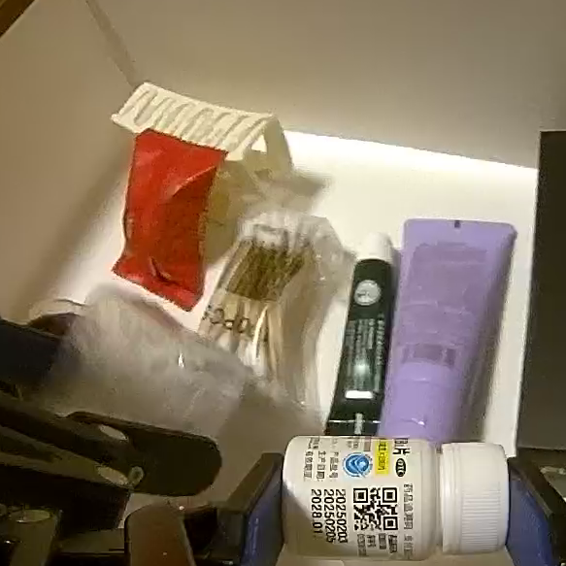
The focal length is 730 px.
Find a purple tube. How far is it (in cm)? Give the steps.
Position in the image: (452, 260)
Edges: (394, 324), (492, 336)
Apparent span = √((492 − 394)² + (336 − 324)²) = 99 px
Real span ≈ 3.6 cm
Depth = focal length × real span / apparent span = 730 × 3.6 / 99 = 26.5 cm
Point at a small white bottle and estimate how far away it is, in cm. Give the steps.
Position in the image: (355, 497)
Edges: (394, 558), (396, 438)
Apparent span = √((396 − 394)² + (558 − 438)²) = 120 px
Real span ≈ 2.2 cm
Depth = focal length × real span / apparent span = 730 × 2.2 / 120 = 13.4 cm
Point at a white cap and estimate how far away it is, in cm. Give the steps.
Position in the image: (474, 470)
Edges: (472, 443), (475, 553)
Apparent span = √((475 − 472)² + (553 − 443)²) = 110 px
Real span ≈ 2.0 cm
Depth = focal length × real span / apparent span = 730 × 2.0 / 110 = 13.3 cm
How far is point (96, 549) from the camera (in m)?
0.088
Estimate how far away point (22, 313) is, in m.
0.319
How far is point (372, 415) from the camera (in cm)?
26.7
